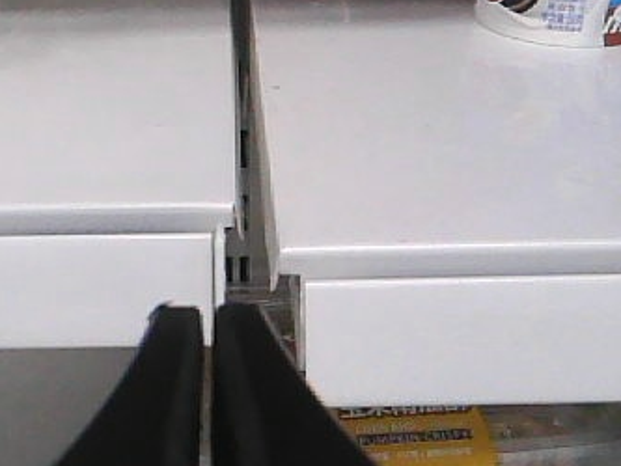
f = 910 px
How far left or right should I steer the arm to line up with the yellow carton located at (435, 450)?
right 11.2 cm
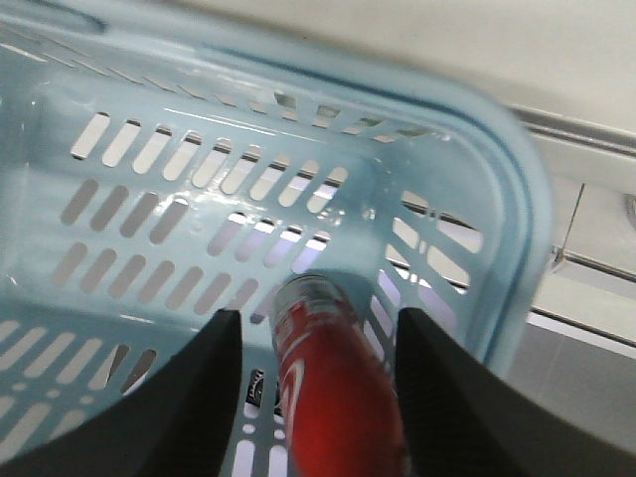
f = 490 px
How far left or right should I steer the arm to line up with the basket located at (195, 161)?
left 7.1 cm
